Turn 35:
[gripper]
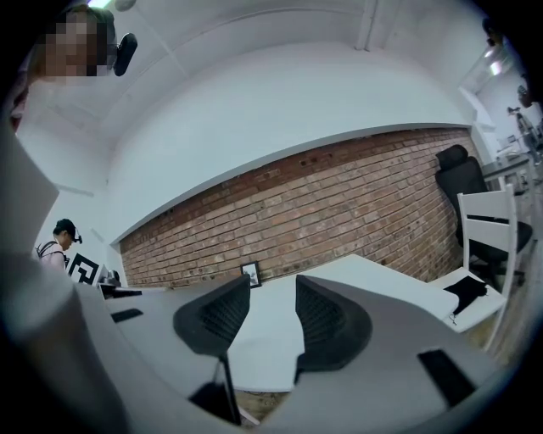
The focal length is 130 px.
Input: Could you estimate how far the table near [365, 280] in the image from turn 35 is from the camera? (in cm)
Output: Maybe 37.1 cm.
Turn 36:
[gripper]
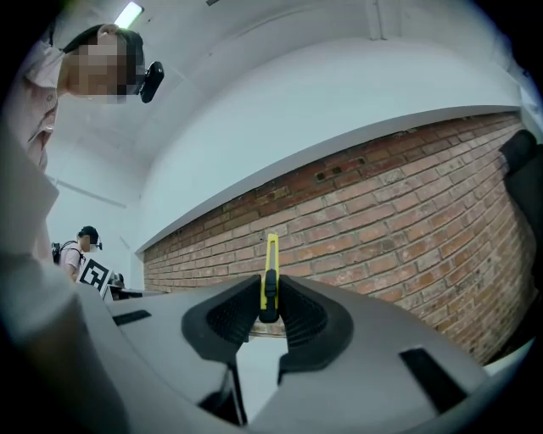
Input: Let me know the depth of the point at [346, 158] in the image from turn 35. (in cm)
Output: Roughly 72.9 cm.
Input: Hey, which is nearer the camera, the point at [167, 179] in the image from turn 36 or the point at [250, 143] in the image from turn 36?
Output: It looks like the point at [250, 143] in the image from turn 36 is nearer.
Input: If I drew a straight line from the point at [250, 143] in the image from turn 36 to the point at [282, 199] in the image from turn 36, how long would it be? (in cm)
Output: ~31.7 cm
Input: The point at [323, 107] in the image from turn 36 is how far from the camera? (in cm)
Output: Maybe 44.5 cm.
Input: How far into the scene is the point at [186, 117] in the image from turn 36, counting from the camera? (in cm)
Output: Somewhere near 140.3 cm.
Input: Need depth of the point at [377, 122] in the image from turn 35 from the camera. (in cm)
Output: The camera is 58.6 cm from the point at [377, 122] in the image from turn 35.
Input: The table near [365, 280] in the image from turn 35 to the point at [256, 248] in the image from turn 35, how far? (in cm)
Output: Best guess: 57.4 cm.
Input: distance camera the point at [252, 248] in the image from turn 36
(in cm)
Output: It's about 58.1 cm away.
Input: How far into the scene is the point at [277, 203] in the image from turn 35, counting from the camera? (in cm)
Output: 76.7 cm.
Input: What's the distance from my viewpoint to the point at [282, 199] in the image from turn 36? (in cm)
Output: Around 57.6 cm.
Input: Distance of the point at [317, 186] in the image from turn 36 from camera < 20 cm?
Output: no
